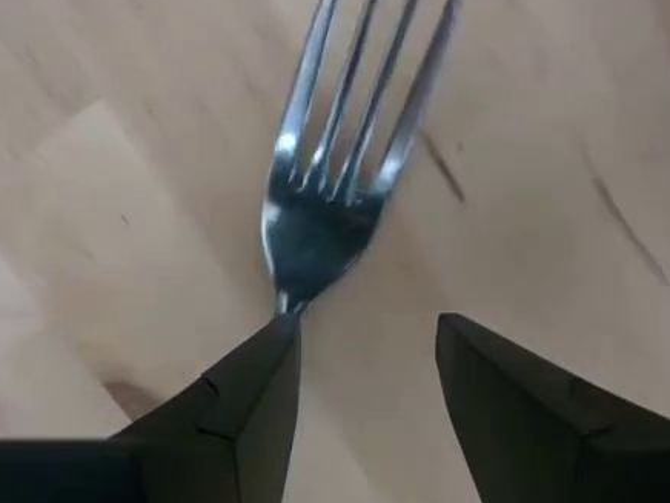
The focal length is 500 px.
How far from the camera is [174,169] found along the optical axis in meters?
0.117

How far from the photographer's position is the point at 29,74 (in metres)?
0.113

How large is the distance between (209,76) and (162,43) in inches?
0.50

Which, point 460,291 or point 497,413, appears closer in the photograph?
point 497,413

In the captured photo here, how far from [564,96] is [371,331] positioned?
0.071 metres

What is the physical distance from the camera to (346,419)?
0.430 feet

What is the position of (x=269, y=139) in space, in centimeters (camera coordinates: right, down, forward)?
(-1.5, -2.6, 11.6)

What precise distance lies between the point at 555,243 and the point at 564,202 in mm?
10

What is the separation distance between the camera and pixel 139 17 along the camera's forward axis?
11.0 cm

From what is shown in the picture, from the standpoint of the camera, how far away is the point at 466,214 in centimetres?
11.9

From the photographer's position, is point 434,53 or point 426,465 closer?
point 434,53

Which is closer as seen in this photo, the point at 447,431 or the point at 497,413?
the point at 497,413

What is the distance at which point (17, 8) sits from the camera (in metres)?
0.109

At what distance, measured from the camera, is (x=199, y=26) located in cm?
11.0

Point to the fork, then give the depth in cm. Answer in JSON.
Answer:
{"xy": [320, 236], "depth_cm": 11.8}

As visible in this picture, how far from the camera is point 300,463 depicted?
0.440ft

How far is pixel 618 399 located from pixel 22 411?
0.460 ft

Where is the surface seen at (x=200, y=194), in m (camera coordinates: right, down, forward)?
(-0.032, -0.014, 0.118)
